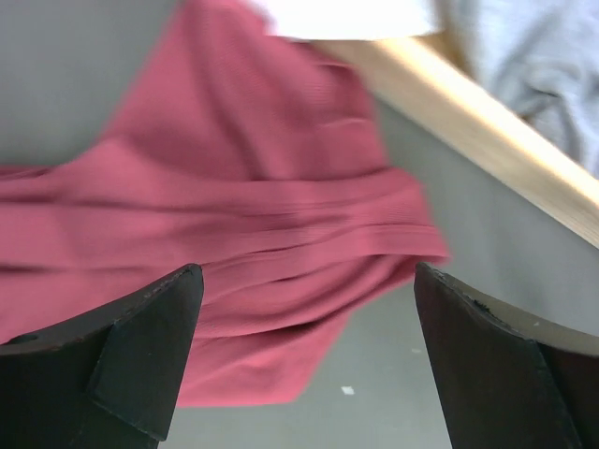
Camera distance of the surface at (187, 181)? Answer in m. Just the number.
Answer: 0.181
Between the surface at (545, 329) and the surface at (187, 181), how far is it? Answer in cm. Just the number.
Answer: 15.7
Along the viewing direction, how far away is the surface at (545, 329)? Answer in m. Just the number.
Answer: 0.080
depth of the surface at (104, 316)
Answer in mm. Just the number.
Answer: 91
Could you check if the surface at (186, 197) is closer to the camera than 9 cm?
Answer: no
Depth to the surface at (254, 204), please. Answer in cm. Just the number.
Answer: 20.1
